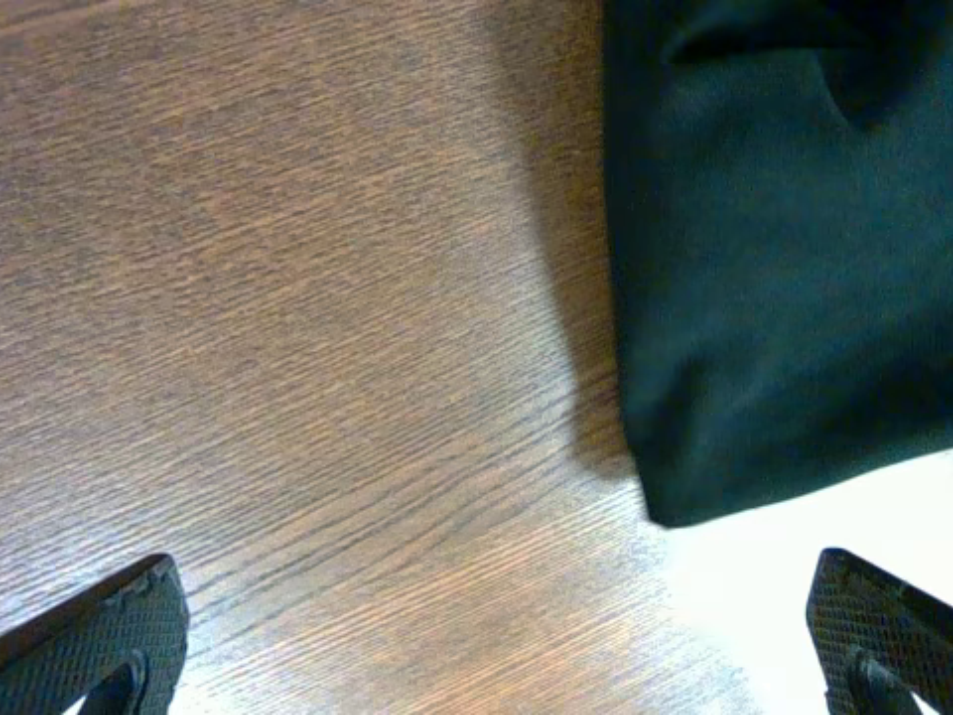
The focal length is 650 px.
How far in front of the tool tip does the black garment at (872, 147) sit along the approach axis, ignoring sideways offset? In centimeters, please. Estimated 11.8 centimeters.
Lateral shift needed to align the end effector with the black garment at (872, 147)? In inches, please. Roughly 4.1 inches to the right for the black garment at (872, 147).
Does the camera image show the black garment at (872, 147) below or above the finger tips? The black garment at (872, 147) appears above the finger tips in the camera image.
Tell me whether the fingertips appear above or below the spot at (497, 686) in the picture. In the picture, the fingertips are above the spot at (497, 686).
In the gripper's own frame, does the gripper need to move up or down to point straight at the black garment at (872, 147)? To aim directly at the black garment at (872, 147), the end effector must shift, in its own frame, up.
